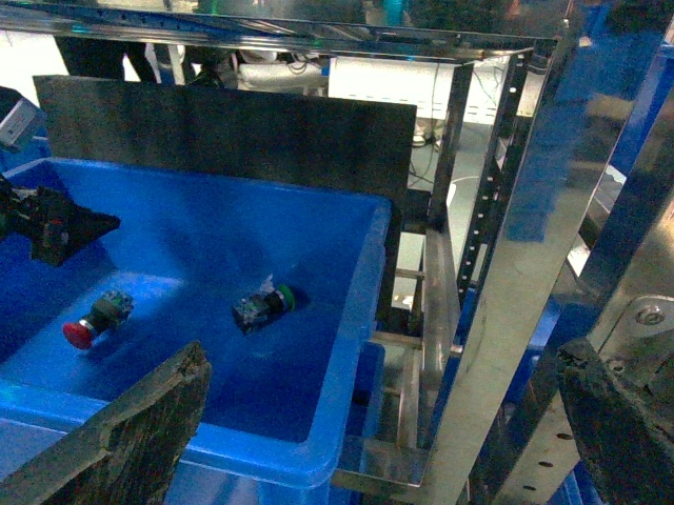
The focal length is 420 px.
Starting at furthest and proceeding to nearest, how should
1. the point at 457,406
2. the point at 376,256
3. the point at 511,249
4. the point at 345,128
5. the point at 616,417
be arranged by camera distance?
the point at 345,128
the point at 376,256
the point at 457,406
the point at 511,249
the point at 616,417

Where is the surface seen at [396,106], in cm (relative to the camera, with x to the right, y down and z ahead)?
(5.4, -16.8, 45.8)

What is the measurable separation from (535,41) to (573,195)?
0.237ft

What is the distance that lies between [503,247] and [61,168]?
1.872ft

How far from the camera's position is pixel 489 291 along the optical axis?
0.814 ft

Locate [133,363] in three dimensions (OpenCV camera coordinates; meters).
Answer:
(-0.242, 0.115, 0.483)

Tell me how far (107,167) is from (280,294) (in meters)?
0.272

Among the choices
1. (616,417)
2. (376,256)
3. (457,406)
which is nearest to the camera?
(616,417)

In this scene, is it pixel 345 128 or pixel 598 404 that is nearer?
pixel 598 404

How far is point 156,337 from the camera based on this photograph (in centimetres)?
51.7

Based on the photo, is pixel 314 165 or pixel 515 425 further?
pixel 314 165

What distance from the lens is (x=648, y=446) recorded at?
0.233 feet

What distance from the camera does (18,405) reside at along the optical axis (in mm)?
254

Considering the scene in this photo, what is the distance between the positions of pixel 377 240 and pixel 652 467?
348mm

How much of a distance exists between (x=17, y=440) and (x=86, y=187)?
14.97 inches

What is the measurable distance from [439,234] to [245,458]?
0.724 metres

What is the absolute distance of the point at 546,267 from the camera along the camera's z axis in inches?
9.15

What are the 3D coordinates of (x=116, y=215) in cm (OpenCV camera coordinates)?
(-31.0, -6.4, 57.3)

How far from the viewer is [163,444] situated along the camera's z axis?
0.080 metres

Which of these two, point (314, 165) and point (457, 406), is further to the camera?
point (314, 165)

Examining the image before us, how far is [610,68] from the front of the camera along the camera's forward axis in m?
0.170

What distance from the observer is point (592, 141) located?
0.188 meters

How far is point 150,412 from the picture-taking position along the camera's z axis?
2.92 inches
